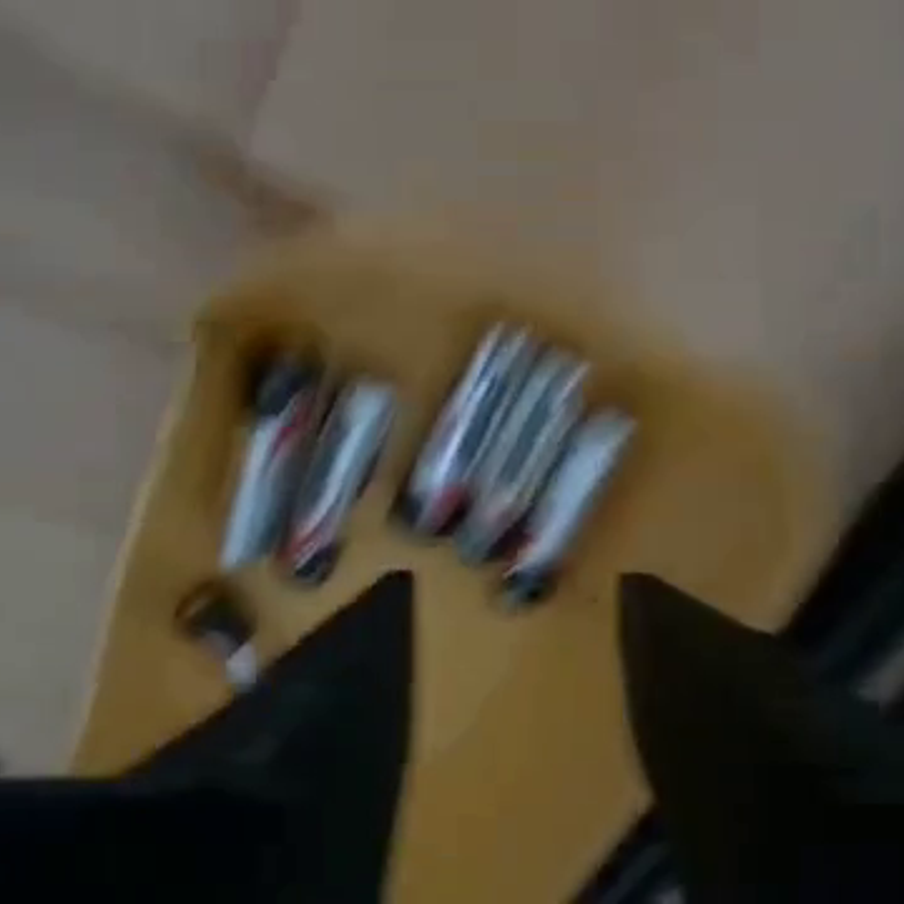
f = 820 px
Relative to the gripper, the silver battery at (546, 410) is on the right.
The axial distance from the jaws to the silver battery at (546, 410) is 3 inches.
